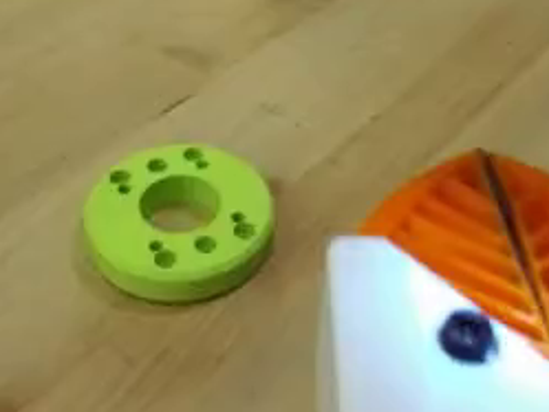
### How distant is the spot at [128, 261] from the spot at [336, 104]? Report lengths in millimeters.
Roughly 171mm.

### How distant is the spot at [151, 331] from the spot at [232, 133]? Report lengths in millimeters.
Roughly 136mm.

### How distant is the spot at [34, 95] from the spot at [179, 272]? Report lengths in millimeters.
Roughly 177mm.

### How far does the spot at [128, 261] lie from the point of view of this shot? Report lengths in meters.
Close to 0.355m.

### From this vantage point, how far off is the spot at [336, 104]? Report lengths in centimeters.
Depth: 46.7cm.

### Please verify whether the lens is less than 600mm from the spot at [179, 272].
yes

